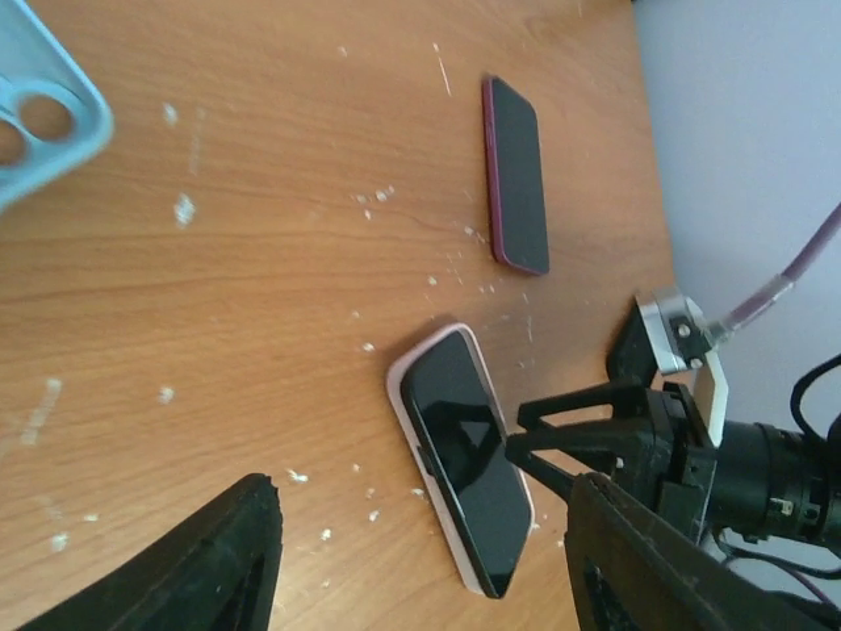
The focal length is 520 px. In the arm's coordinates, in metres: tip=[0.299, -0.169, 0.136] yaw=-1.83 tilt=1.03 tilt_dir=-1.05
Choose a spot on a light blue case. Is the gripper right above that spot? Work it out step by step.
Light blue case: pixel (33, 125)
Going straight down, the gripper lands at: (140, 469)
Error right in the picture ~ -0.047 m
Error up in the picture ~ 0.108 m
Picture right, in the arm's axes = (cos(yaw), sin(yaw)) = (cos(-1.83), sin(-1.83)) = (-0.256, -0.967)
Picture up, in the arm's axes = (-sin(yaw), cos(yaw)) = (0.967, -0.256)
Move = error right * picture right + error up * picture up = -0.047 * (-0.256, -0.967) + 0.108 * (0.967, -0.256) = (0.116, 0.018) m
Goal = tip + move = (0.299, -0.169) + (0.116, 0.018) = (0.415, -0.151) m
Length of the move = sqrt(0.116**2 + 0.018**2) = 0.117 m
Lined up (within 0.02 m)? 0.117 >= 0.02, so no
